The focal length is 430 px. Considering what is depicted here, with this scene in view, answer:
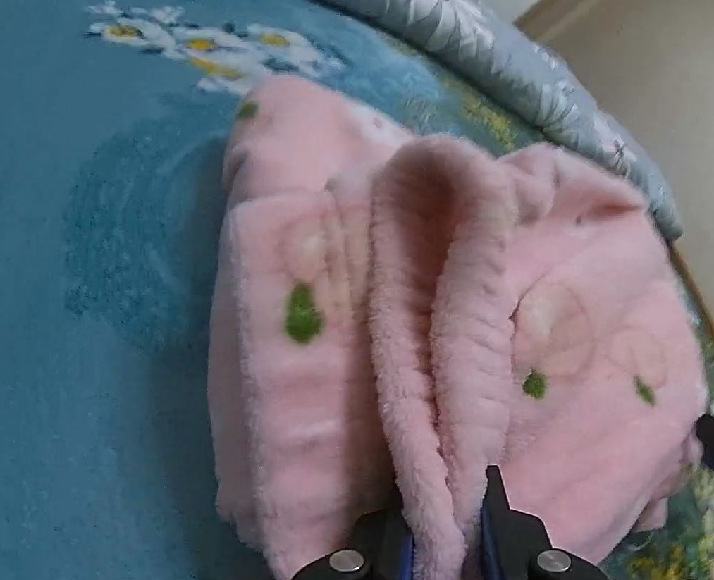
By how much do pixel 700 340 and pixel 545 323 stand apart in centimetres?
74.5

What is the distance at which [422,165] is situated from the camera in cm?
12.9

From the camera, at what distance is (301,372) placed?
0.112 meters

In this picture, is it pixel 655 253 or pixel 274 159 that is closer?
pixel 274 159

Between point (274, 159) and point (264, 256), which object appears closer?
point (264, 256)

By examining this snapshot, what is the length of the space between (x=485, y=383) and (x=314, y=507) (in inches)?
2.16

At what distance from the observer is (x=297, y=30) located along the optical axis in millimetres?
375

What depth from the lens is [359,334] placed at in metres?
0.119

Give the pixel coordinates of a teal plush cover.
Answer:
(10, 326)

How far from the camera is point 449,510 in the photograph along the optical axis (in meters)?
0.090

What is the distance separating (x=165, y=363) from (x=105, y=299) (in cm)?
3.6

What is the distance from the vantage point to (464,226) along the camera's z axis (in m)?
0.119

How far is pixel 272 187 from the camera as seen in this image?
0.156 m

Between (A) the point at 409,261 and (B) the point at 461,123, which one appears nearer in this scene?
(A) the point at 409,261

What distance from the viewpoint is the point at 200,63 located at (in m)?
0.271

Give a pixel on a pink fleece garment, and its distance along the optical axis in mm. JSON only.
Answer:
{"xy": [306, 261], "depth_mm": 126}

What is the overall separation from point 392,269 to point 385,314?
14 millimetres

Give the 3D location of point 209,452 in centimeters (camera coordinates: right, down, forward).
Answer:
(-5.3, 5.4, 13.8)

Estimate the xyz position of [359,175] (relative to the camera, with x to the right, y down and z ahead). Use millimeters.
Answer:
(0, -40, 148)
